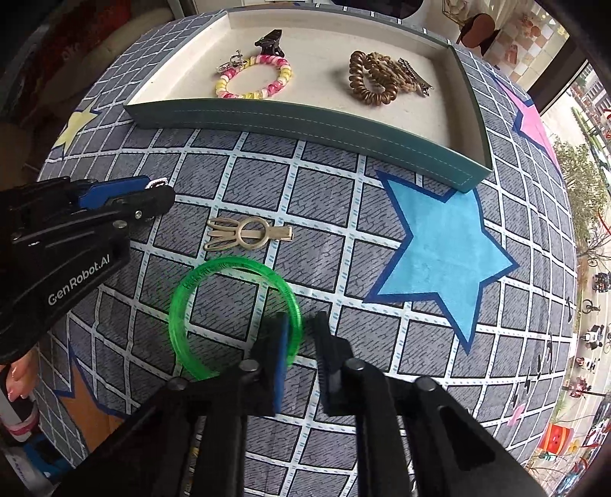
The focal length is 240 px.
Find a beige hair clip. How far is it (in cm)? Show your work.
Location: (248, 237)
Opposite edges: (247, 216), (249, 250)
Apparent size = √((249 − 247)² + (250 − 216)²) = 34 px
Actual size ≈ 2.0 cm
Depth = focal length × actual size / apparent size = 240 × 2.0 / 34 = 14.1 cm
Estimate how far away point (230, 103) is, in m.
0.12
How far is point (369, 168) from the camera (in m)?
0.15
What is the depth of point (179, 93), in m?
0.16
